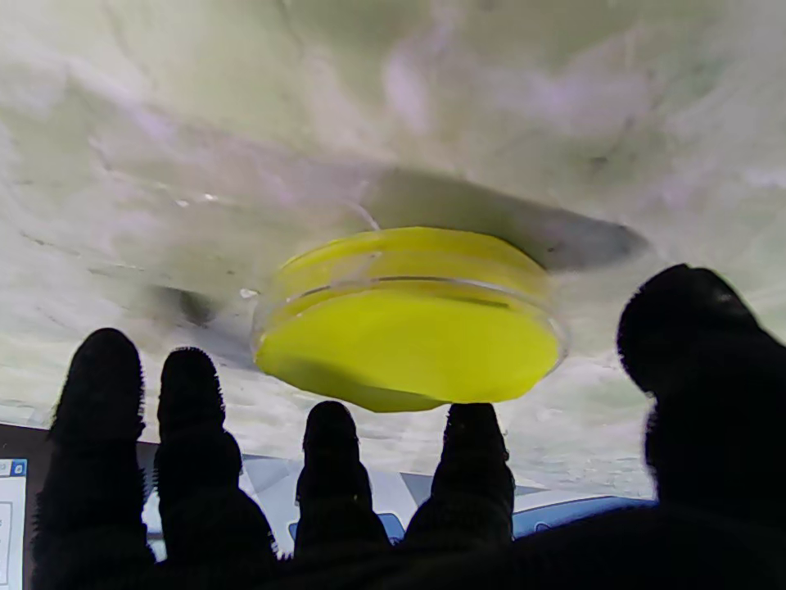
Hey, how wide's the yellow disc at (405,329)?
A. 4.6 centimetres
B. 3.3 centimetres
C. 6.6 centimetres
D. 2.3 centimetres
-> C
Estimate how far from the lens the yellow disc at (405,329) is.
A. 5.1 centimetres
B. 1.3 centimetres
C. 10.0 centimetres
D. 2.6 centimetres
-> C
